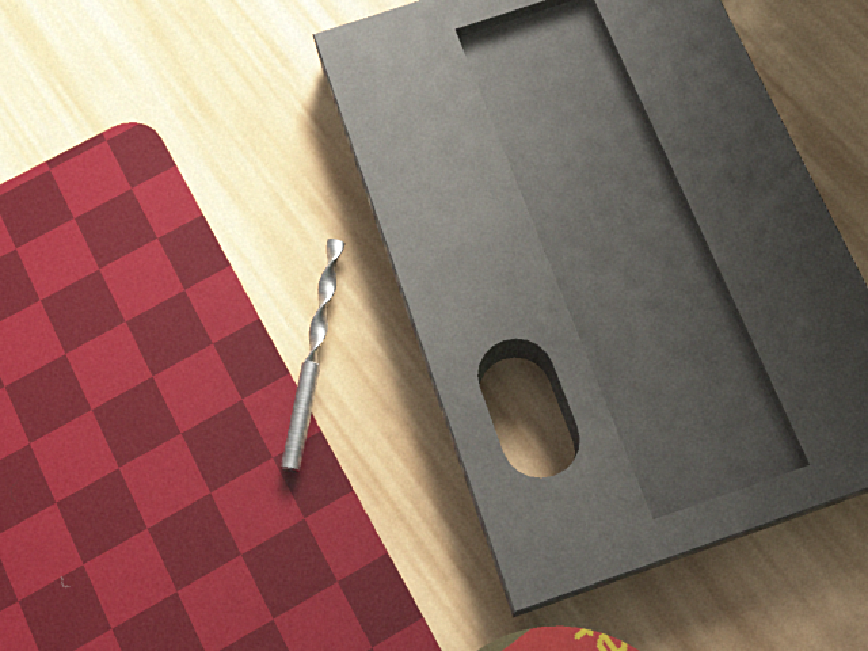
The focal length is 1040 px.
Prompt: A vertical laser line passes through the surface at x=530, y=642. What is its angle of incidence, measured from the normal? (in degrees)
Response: approx. 0 degrees

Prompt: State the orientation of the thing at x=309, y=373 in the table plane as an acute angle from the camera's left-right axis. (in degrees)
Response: approx. 81 degrees

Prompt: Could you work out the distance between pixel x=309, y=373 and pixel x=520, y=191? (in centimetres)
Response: approx. 8 centimetres

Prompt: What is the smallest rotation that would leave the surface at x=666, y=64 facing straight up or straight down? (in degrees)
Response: approx. 0 degrees

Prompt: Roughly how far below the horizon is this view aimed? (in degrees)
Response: approx. 71 degrees

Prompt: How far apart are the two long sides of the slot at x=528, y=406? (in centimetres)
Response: approx. 2 centimetres

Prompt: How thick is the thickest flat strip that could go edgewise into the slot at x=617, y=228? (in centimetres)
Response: approx. 4 centimetres

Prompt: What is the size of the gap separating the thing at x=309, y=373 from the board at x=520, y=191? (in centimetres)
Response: approx. 1 centimetre

